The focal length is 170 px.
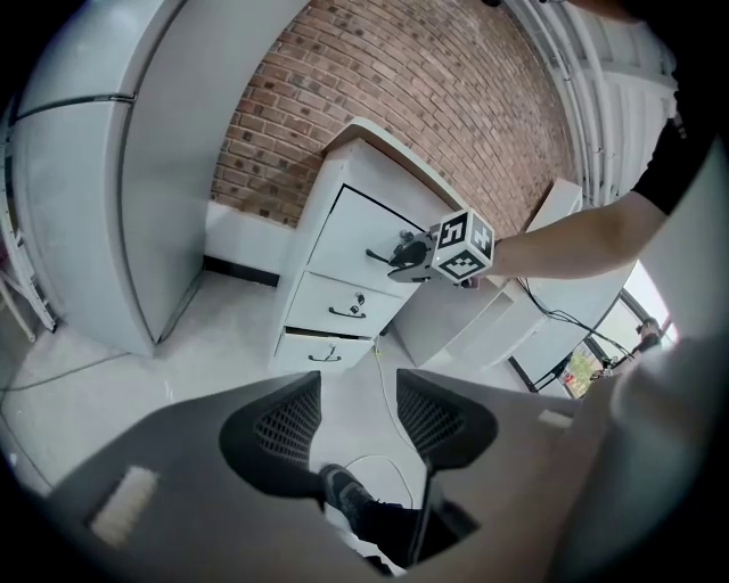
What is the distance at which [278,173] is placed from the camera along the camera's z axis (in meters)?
0.63

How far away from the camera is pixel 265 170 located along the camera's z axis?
1.986 feet

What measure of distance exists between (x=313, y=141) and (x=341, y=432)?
1163 millimetres

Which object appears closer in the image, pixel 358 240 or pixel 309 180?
pixel 358 240

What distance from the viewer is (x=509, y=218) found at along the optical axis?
115.3 cm

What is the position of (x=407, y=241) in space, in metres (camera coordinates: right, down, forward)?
(0.104, -0.104, 0.369)

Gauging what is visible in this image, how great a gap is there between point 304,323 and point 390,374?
62.4cm

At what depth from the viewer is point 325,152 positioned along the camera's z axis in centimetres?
62.6

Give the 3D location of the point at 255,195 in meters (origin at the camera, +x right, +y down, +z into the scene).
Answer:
(-0.477, -0.425, 0.657)

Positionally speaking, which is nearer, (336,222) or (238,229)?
(336,222)

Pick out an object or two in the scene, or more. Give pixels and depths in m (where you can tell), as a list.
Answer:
- dark shoe (342, 491)
- top drawer (347, 232): 0.323 m
- brick wall (398, 91)

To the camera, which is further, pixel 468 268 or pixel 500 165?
pixel 500 165

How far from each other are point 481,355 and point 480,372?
0.17 metres

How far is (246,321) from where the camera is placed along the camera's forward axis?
67.8 cm

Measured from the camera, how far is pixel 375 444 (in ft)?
1.73

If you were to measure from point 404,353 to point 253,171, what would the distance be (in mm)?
1287

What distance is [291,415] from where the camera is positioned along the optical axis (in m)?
0.07

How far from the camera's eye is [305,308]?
42.1cm
